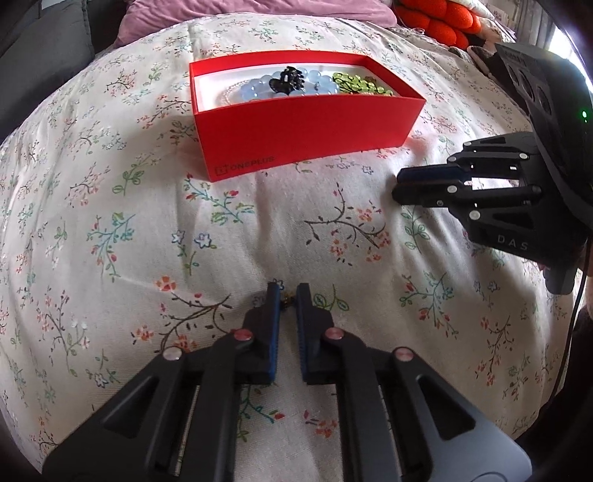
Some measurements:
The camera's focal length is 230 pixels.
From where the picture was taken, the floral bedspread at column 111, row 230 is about 12.0 cm away.
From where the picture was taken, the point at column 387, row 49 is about 29.2 cm away.
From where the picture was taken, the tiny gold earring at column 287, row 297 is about 11.5 cm away.
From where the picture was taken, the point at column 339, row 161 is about 16.3 cm away.
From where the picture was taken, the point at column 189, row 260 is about 11.6 cm away.
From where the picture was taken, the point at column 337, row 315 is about 11.3 cm away.
